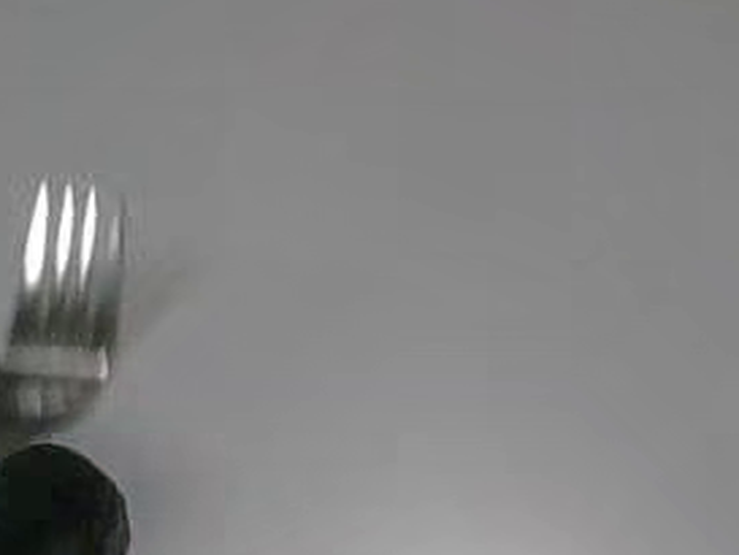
- Am I right that the spot at 315,515 is closer to the camera than the fork tines located at 60,291, or not? Yes or no?
- Yes
- Please tell me the depth of the spot at 193,320 as seen from the camera.
- Roughly 25.6 cm
- Depth estimate for the spot at 23,301, please.
- Roughly 24.9 cm
- Can you estimate how far the spot at 193,320 is from the fork tines located at 60,291?
- Roughly 3.0 cm
